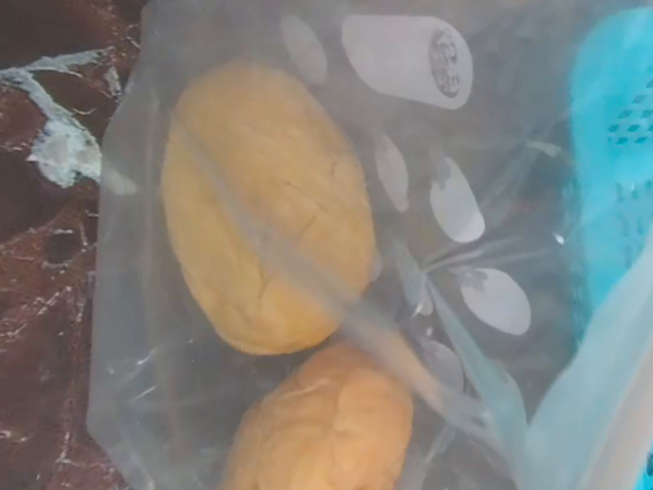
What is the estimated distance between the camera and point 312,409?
0.770ft

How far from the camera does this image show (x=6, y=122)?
11.72 inches

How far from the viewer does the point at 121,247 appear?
0.296 meters

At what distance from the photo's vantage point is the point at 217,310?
25.3 centimetres

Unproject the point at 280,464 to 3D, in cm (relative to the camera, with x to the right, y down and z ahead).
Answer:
(-1.0, 6.3, 23.1)

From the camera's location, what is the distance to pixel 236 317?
24.8cm

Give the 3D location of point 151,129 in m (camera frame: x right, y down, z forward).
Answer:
(-0.066, -0.046, 0.294)

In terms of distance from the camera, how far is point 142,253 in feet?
0.964

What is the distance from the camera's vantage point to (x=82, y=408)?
294mm

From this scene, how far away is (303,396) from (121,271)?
0.320ft

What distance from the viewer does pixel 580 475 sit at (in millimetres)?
79

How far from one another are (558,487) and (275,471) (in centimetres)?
16.0
